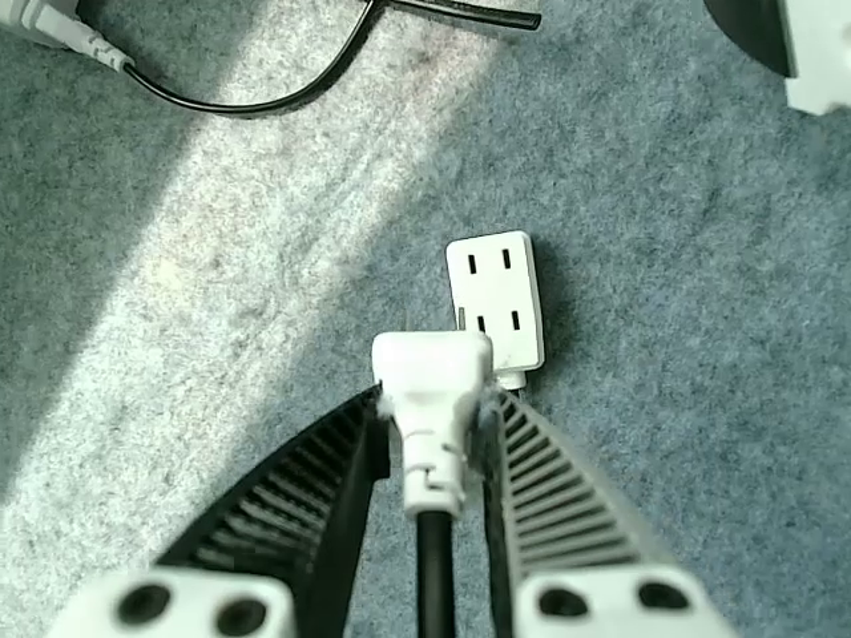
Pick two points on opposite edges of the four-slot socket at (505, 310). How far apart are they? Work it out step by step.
True size ≈ 2.9 cm
Opposite edges: (457, 318), (540, 306)
Size in the image = sqrt((540 - 457)^2 + (318 - 306)^2) = 84 px
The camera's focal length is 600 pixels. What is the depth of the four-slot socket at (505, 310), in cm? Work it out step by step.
Depth = focal length * true size / size in the image = 600 * 2.9 / 84 = 20.7 cm
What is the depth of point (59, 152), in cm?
25.3
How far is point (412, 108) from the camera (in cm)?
22.7
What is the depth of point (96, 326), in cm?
25.7
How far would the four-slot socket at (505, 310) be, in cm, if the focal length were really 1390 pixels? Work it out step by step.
Depth = focal length * true size / size in the image = 1390 * 2.9 / 84 = 48.0 cm
